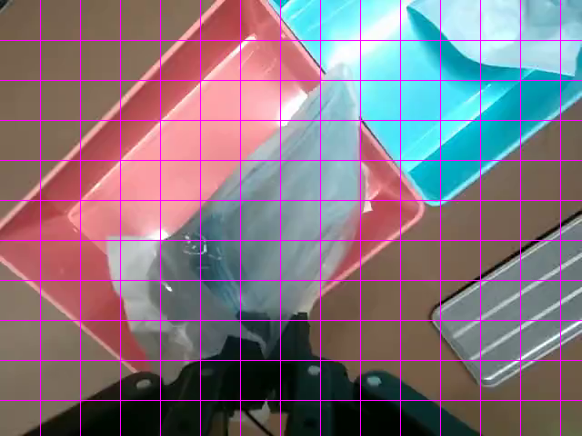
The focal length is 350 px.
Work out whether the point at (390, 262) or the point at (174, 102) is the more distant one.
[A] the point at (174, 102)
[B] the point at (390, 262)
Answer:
[B] the point at (390, 262)
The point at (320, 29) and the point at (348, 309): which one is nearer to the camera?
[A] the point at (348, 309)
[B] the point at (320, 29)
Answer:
[B] the point at (320, 29)
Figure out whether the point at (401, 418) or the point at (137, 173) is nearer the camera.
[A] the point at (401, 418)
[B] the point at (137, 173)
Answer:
[A] the point at (401, 418)
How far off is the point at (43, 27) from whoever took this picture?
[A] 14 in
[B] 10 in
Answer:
[A] 14 in
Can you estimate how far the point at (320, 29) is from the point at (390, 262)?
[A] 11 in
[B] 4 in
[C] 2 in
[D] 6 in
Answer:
[A] 11 in
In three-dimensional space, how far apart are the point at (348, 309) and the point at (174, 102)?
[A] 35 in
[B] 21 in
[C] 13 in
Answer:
[C] 13 in
